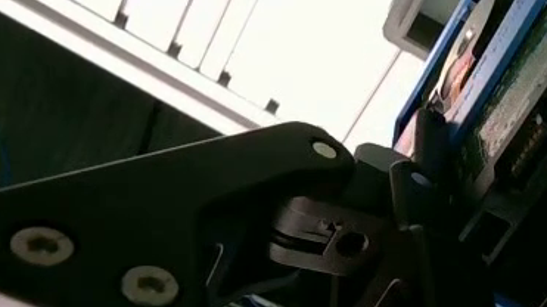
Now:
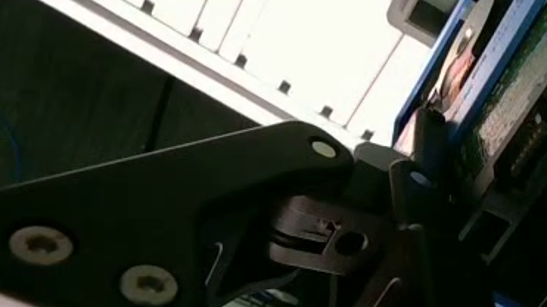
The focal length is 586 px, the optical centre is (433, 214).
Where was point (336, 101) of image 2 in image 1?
[331, 117]
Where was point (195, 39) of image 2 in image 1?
[173, 55]
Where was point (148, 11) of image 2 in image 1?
[121, 24]
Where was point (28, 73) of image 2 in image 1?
[16, 80]
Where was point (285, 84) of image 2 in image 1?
[273, 103]
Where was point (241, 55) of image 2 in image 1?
[224, 72]
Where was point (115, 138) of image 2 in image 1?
[106, 146]
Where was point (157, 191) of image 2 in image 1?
on the gripper
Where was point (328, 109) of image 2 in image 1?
hidden
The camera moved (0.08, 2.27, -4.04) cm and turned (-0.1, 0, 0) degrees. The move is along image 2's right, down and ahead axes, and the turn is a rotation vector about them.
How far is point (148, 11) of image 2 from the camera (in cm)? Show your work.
Same point in image 1: (121, 24)
Lens distortion: small
Without the rotation = (121, 24) rotated by (0.1, 0, 0) degrees = (121, 23)
Shift in x = 121 - 148 = -27 px
Pixels from centre = 121 - 433 = -312 px
Depth = (focal length * move right - pixels from centre * move ahead) / shift = (586 * 0.08 - (-312) * (-4.04)) / (-27) = (46.88 - 1260.48) / (-27) = -1213.6 / (-27) = 44.9 cm
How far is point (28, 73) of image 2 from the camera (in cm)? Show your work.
Same point in image 1: (16, 80)
Lens distortion: too large to triangulate
Depth ≈ 130.0 cm
